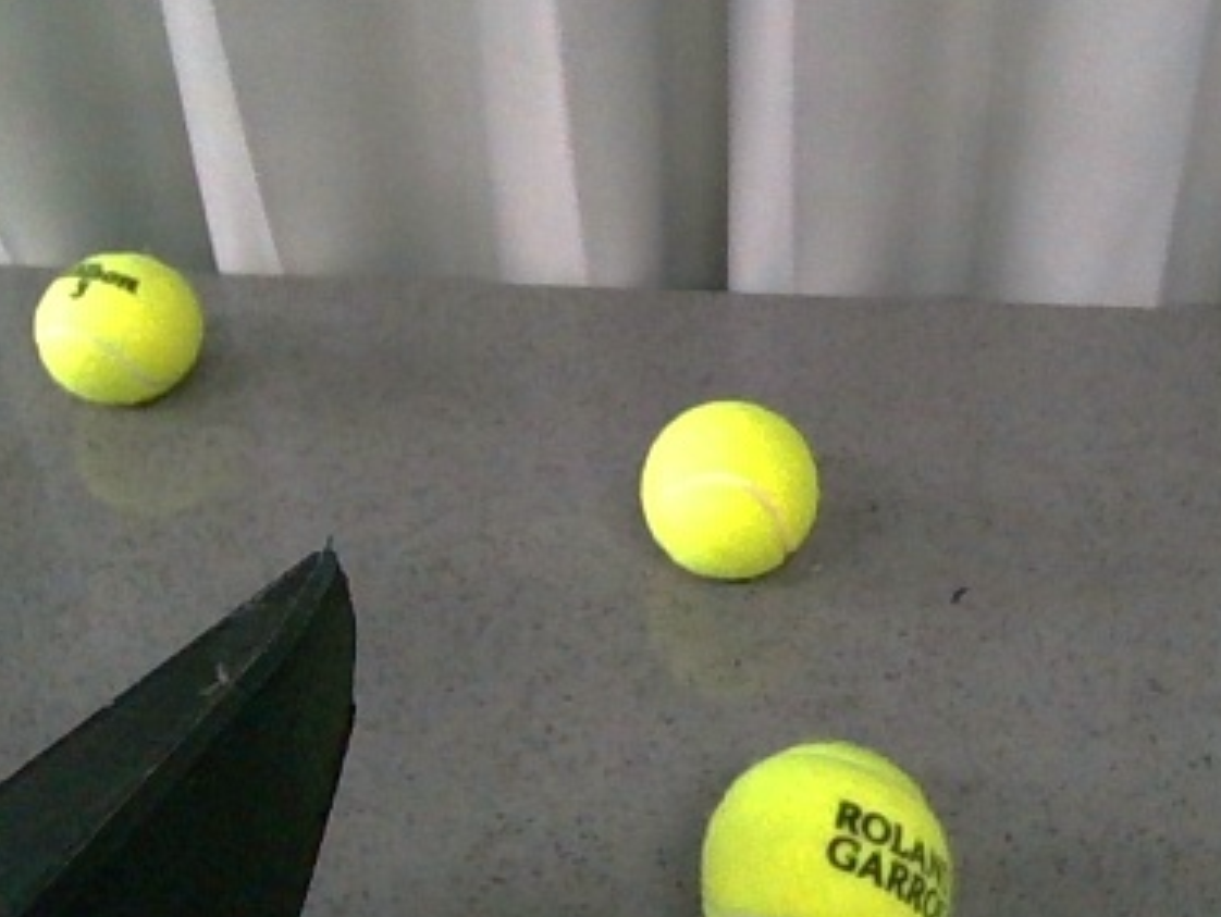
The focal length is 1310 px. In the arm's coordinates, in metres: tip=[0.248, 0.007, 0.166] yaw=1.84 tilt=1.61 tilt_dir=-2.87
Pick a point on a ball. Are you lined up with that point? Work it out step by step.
Ball: pixel (834, 876)
Where the gripper would land if it went straight down: below the picture
Gap right in the picture ≈ 0.003 m
Gap up in the picture ≈ 0.144 m
Picture right, in the arm's axes = (cos(yaw), sin(yaw)) = (cos(1.84), sin(1.84)) = (-0.266, 0.964)
Picture up, in the arm's axes = (-sin(yaw), cos(yaw)) = (-0.964, -0.266)
Move = gap right * picture right + gap up * picture up = 0.003 * (-0.266, 0.964) + 0.144 * (-0.964, -0.266) = (-0.140, -0.035) m
New position = tip + move = (0.248, 0.007) + (-0.140, -0.035) = (0.108, -0.028) m
Distance to move = sqrt((-0.140)^2 + (-0.035)^2) = 0.144 m
Lined up (within 0.02 m)? 0.144 >= 0.02, so no
